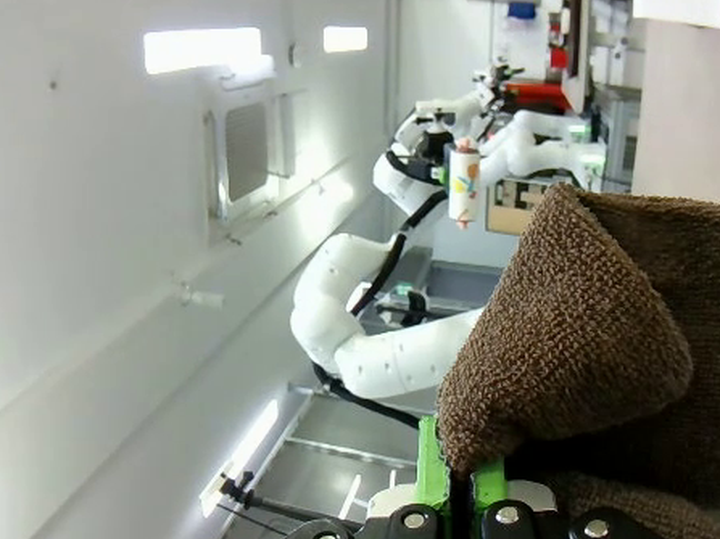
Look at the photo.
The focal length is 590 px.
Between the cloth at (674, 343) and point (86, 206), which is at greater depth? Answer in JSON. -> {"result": "point (86, 206)"}
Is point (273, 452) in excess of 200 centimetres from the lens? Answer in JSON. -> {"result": true}
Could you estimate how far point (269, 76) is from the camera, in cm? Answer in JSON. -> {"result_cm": 342.8}
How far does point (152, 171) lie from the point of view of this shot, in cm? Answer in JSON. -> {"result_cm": 247.1}
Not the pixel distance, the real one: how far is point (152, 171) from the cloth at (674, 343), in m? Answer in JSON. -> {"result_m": 2.601}
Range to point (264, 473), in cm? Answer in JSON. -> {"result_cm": 380.5}
